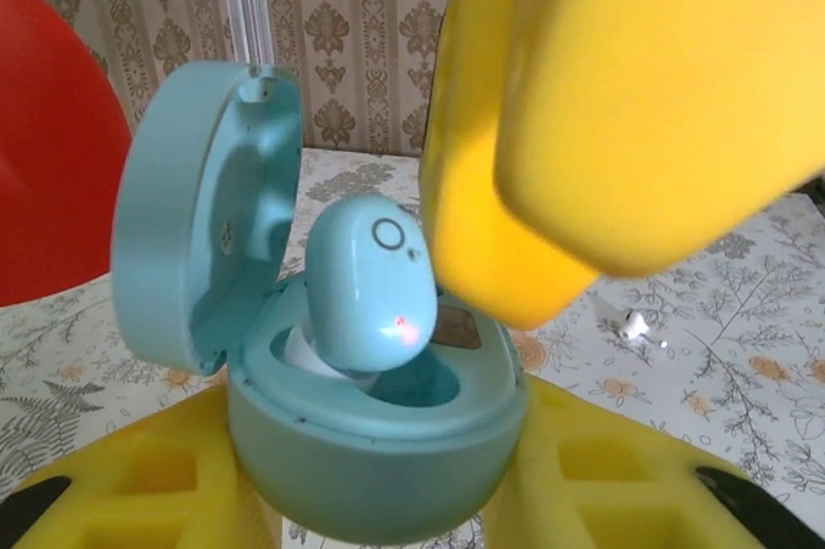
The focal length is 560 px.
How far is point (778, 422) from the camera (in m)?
0.330
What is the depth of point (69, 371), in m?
0.401
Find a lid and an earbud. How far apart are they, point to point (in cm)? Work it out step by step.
Lid: pixel (204, 129), depth ≈ 7.5 cm
Earbud: pixel (370, 284), depth ≈ 6.8 cm
Gap in the image plane ≈ 3.0 cm
Depth gap = 7.5 - 6.8 = 0.7 cm
Straight-line distance = sqrt(gap in the image plane^2 + depth gap^2) = sqrt(3.0^2 + 0.7^2) = 3.1 cm
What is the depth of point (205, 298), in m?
0.080
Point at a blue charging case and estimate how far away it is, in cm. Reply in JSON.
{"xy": [389, 463], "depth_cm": 6.5}
